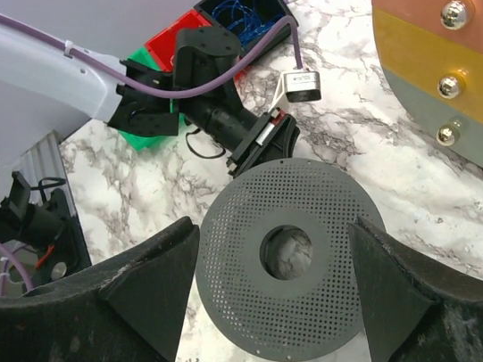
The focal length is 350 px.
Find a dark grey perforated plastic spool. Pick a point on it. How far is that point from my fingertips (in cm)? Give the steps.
Where the fingertips would meet: at (272, 225), depth ≈ 14.9 cm
Dark grey perforated plastic spool: at (302, 318), depth ≈ 31.6 cm
Forward = object depth − fingertip depth = 31.6 − 14.9 = 16.7 cm
Right of the fingertips ≈ 2.1 cm
Down from the fingertips ≈ 10.7 cm
Straight-line distance = √(forward² + right² + down²) = √(16.7² + 2.1² + 10.7²) = 19.9 cm
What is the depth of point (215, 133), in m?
0.432
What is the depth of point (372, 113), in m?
0.501
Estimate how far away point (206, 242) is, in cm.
36.7
